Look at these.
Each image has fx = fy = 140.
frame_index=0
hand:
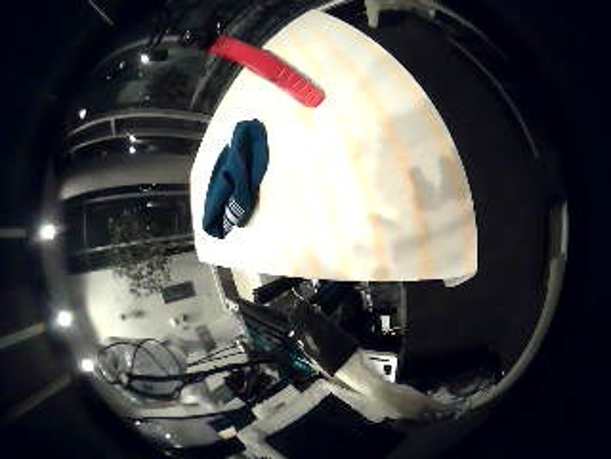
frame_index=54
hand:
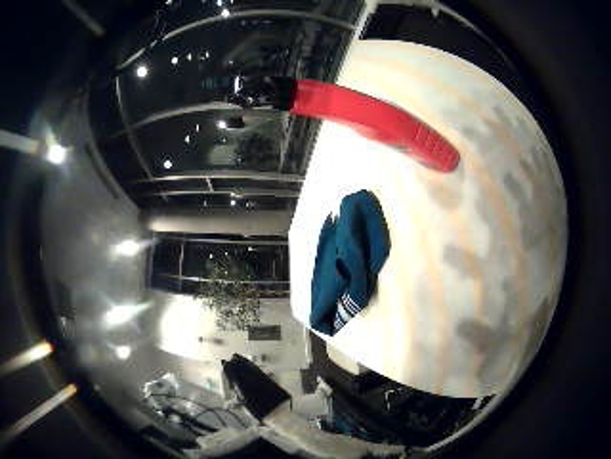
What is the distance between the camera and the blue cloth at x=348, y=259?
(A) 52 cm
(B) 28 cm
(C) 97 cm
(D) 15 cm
B
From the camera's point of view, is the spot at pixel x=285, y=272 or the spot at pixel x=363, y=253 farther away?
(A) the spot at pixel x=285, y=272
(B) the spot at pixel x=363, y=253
A
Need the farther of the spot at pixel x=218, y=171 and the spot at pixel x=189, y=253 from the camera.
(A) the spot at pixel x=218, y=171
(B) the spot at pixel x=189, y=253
B
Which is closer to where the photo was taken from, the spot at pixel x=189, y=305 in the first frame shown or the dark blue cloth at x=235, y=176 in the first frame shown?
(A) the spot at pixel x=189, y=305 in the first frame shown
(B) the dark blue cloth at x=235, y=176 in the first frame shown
B
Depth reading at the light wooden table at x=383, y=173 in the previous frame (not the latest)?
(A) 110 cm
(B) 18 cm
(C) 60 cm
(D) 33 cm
B
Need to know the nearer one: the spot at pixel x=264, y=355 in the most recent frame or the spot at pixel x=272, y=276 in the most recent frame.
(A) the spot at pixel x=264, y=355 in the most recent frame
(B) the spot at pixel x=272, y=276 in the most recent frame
A
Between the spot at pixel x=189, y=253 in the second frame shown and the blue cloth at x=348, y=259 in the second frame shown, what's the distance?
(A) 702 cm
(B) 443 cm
B
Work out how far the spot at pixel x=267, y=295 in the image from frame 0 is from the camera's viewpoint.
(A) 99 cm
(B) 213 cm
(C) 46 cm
C
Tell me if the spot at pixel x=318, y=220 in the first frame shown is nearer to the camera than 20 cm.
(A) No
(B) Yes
A
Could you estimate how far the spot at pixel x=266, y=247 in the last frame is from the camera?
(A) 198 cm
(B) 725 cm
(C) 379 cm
C
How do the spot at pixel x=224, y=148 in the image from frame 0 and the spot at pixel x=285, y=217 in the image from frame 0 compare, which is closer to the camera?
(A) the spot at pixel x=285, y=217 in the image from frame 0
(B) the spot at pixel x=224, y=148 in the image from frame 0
A
